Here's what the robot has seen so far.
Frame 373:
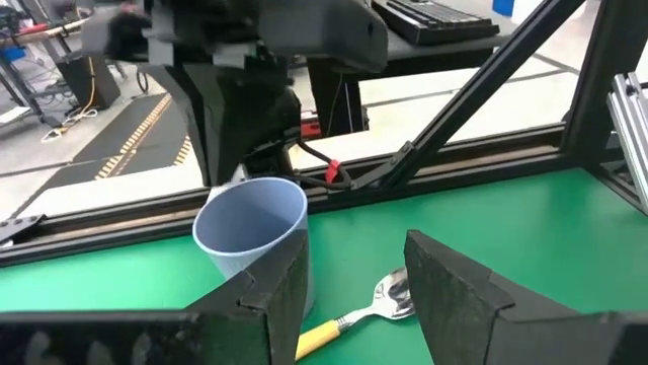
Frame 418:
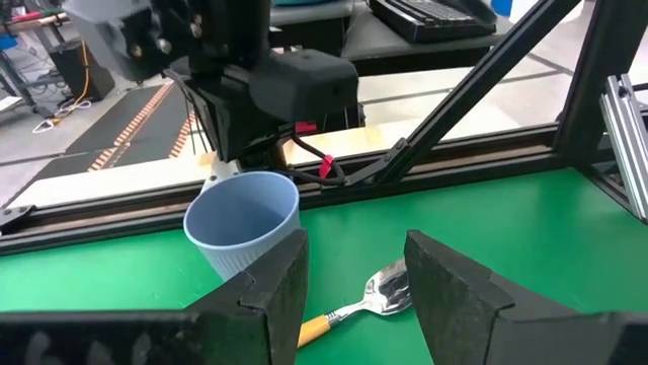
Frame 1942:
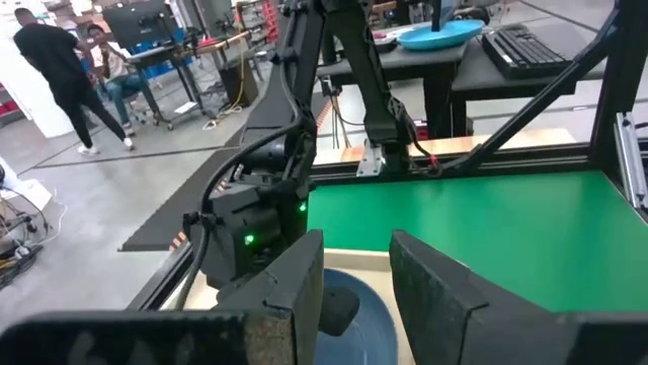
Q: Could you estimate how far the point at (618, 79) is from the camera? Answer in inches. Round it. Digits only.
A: 20
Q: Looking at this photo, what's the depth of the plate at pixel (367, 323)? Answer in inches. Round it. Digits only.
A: 16
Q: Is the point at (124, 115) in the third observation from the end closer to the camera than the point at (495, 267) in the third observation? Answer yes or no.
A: No.
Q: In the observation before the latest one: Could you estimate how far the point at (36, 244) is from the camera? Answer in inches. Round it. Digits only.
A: 15
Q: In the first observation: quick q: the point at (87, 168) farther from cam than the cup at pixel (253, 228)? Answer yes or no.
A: Yes.
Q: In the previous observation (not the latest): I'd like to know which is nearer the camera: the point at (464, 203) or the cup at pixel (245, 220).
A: cup at pixel (245, 220)
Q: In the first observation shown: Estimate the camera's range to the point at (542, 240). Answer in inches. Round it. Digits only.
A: 12
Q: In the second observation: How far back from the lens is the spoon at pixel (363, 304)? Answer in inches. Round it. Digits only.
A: 10
